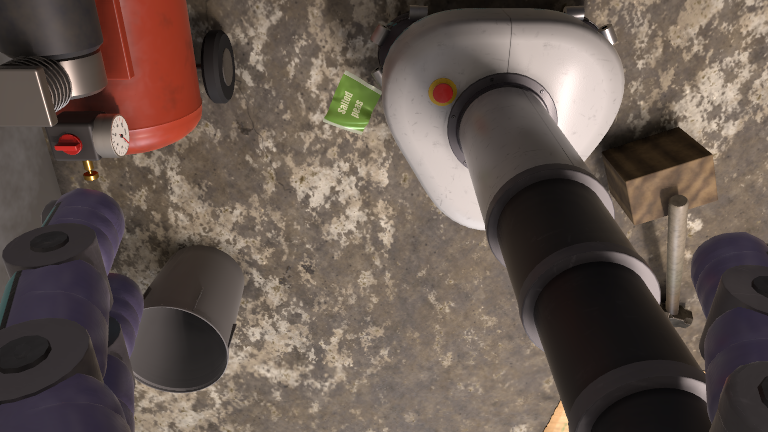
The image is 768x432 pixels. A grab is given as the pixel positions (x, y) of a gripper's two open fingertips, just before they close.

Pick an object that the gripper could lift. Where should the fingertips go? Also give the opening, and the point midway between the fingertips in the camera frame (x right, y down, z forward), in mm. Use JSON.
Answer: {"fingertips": [[192, 64], [233, 62]], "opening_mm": 77, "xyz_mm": [-322, -287, 1117]}

